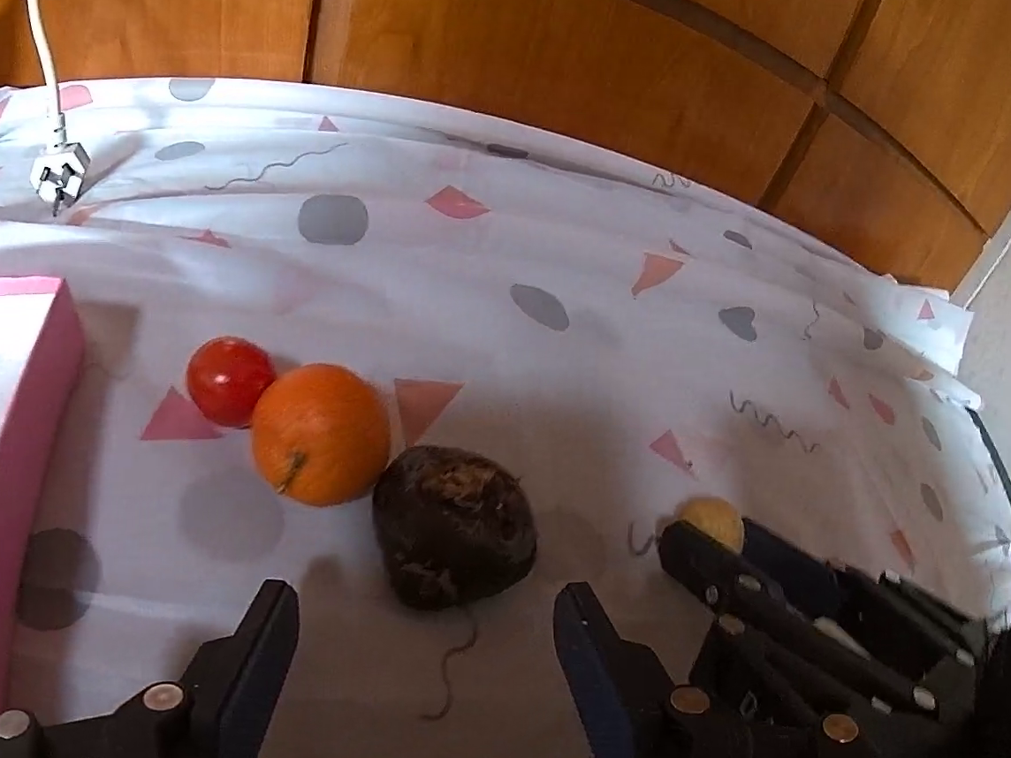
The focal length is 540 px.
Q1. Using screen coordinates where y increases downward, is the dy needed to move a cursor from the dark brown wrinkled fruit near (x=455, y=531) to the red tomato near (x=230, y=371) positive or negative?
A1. negative

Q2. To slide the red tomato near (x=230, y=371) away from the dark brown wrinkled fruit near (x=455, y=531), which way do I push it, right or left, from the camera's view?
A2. left

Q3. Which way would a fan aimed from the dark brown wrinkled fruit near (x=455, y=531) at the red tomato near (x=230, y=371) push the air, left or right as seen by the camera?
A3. left

